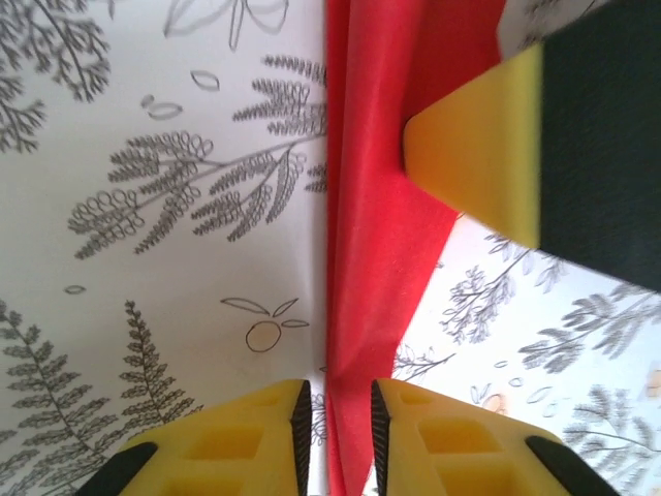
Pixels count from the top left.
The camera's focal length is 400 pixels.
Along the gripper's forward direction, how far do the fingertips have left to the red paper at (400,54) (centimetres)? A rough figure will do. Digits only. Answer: 3
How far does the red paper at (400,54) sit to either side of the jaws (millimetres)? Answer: right 14
